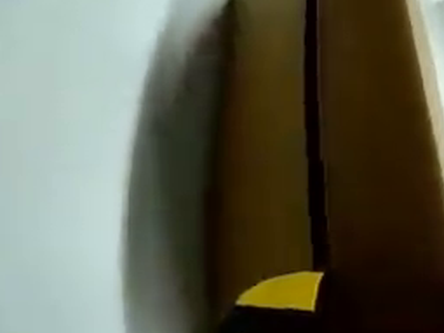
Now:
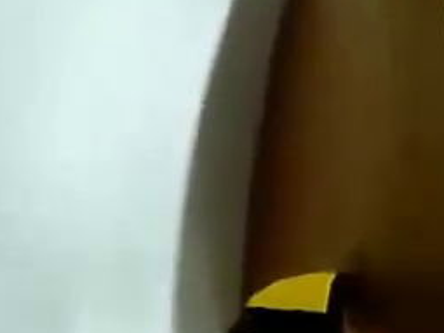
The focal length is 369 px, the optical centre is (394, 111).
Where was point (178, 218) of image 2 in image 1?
[126, 238]
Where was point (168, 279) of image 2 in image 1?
[122, 284]
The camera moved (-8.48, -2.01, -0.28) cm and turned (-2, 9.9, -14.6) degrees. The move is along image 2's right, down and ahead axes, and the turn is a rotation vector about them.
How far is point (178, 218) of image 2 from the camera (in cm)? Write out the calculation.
Match in image 1: (126, 238)
Lens distortion: too large to triangulate
Depth by eye ≈ 11.7 cm
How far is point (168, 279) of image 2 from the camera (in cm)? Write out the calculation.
Match in image 1: (122, 284)
Lens distortion: too large to triangulate
Depth by eye ≈ 10.4 cm
